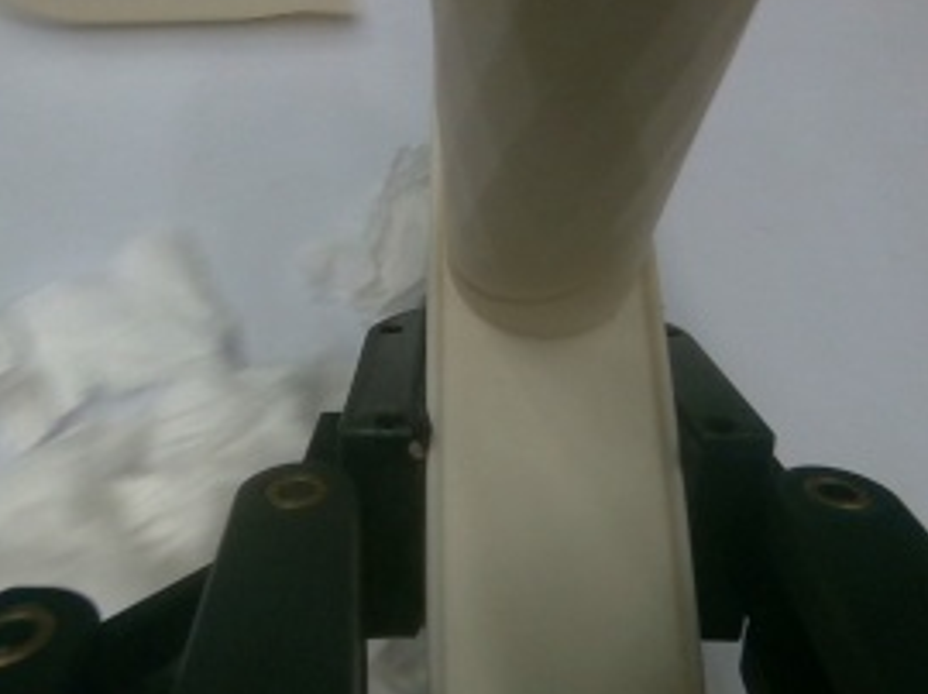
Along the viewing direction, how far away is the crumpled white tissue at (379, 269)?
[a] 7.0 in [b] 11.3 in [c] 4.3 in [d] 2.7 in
a
